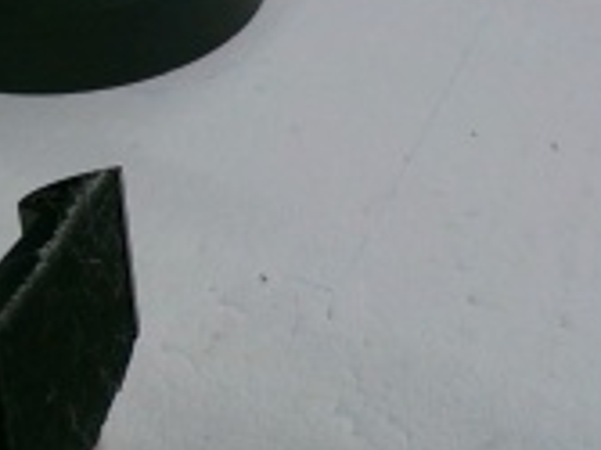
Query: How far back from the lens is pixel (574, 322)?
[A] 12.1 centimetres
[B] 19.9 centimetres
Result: B
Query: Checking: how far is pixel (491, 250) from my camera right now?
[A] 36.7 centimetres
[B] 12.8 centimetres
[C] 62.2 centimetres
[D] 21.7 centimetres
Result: D
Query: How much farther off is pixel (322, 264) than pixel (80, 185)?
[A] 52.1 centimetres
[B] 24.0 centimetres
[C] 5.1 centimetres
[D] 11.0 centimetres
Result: D
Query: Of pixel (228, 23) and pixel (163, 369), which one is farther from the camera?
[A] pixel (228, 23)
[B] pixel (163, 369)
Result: A
